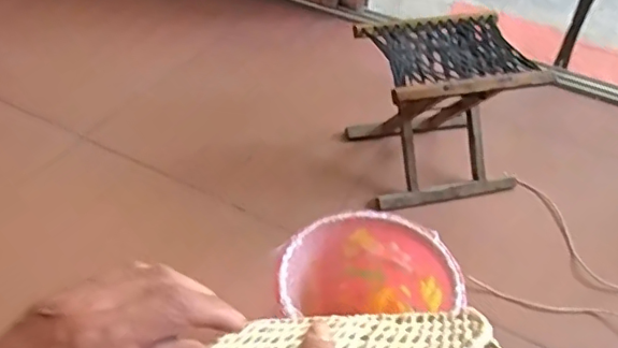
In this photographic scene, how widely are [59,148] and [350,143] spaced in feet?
2.119

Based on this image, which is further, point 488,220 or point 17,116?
point 17,116

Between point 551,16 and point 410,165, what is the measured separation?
125.3 centimetres

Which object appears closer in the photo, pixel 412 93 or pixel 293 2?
pixel 412 93

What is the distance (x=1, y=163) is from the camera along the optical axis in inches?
50.36

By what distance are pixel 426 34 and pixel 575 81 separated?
0.550m

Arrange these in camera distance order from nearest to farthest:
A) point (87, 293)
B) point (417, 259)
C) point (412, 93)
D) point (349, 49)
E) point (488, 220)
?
point (87, 293)
point (417, 259)
point (412, 93)
point (488, 220)
point (349, 49)

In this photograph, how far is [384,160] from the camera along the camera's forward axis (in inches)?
53.91

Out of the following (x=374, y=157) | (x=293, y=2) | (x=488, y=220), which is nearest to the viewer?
(x=488, y=220)

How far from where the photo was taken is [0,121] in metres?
1.357

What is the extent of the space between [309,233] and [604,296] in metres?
0.591

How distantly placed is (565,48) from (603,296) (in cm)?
77.7

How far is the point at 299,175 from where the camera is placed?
1.328 m

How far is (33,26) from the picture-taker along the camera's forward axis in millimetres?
1788

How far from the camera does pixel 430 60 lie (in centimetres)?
116.8

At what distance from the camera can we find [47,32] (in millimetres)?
1716

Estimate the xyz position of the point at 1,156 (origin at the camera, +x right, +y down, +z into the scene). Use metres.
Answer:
(-0.649, -0.038, 1.290)

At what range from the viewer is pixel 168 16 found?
175.6 cm

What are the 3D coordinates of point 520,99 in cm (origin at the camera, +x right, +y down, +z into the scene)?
(53.9, -19.0, 154.0)

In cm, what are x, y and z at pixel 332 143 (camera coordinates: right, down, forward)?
(5.4, -7.0, 138.5)

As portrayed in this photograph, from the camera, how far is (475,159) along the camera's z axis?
51.07 inches

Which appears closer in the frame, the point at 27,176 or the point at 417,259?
the point at 417,259

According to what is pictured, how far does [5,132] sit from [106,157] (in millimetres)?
236
